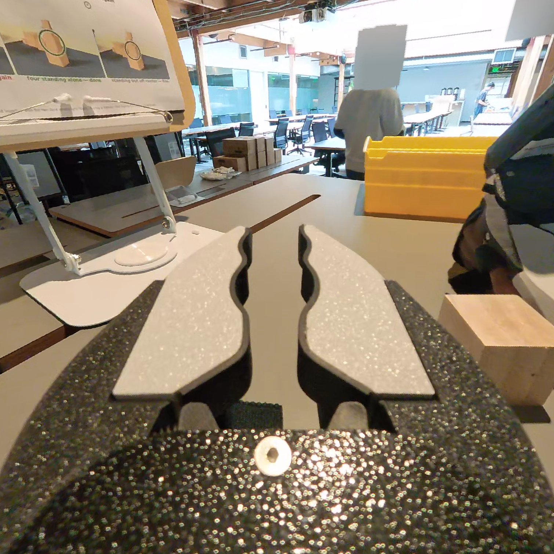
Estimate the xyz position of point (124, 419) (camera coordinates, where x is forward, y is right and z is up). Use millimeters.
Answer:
(61, -30, -28)

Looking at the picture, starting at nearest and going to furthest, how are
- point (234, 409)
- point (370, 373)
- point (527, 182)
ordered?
point (370, 373) < point (234, 409) < point (527, 182)

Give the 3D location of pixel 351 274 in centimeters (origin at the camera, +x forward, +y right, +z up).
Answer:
(10.0, 2.5, 0.1)

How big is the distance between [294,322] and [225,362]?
20.1cm

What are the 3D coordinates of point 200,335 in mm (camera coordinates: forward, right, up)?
(78, -20, -15)

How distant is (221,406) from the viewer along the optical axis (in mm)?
76

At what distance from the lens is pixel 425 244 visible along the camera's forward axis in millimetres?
397

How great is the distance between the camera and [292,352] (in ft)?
0.783

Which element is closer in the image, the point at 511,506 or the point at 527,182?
the point at 511,506

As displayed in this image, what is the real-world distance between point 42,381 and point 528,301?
13.95 inches

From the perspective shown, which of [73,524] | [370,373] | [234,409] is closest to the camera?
[73,524]

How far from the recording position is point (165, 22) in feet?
1.233

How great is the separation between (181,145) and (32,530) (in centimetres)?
296.7

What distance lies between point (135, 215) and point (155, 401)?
1.907 metres

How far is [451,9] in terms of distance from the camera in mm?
4628

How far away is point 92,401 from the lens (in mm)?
63

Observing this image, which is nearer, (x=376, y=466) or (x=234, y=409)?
(x=376, y=466)

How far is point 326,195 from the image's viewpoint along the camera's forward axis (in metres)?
0.609

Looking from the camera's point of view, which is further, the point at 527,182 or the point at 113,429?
the point at 527,182

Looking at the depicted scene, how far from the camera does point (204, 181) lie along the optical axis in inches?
94.96

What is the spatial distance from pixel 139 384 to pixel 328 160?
4.333m

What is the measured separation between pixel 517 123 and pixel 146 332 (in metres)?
0.294

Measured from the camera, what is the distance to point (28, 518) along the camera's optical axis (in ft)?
0.159
